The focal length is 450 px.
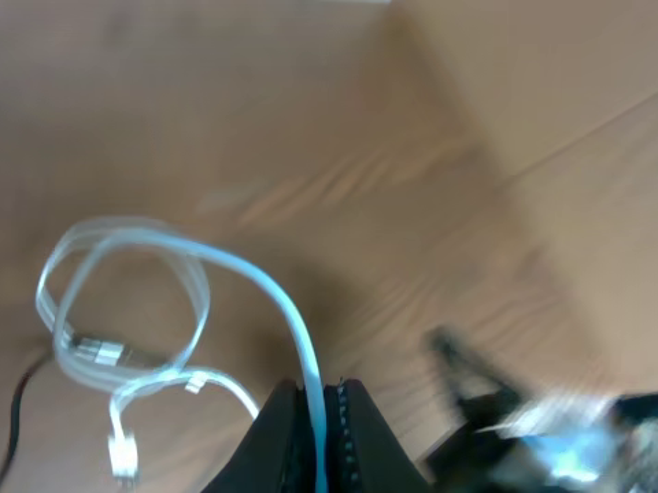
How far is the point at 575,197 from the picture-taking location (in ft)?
2.300

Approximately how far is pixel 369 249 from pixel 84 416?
0.344 metres

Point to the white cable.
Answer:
[174, 293]

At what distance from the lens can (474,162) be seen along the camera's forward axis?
0.737m

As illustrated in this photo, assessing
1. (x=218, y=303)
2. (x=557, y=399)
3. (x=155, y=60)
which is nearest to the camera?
(x=218, y=303)

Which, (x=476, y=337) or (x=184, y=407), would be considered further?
(x=476, y=337)

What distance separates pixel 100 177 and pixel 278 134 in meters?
0.212

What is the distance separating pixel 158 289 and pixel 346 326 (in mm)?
202

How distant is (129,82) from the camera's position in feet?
1.516

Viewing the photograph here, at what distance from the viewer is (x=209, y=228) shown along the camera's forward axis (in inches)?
17.71

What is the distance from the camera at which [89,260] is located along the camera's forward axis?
1.250ft

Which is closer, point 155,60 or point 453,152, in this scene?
point 155,60

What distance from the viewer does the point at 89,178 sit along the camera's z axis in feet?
1.332

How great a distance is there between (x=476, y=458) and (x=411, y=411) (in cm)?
21.8

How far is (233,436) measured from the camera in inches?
15.38

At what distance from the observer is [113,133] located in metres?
0.433

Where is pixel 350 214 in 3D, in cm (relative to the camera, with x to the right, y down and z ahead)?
(2.6, -4.0, 55.4)

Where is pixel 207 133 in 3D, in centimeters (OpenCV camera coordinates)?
(-13.4, -12.5, 48.9)
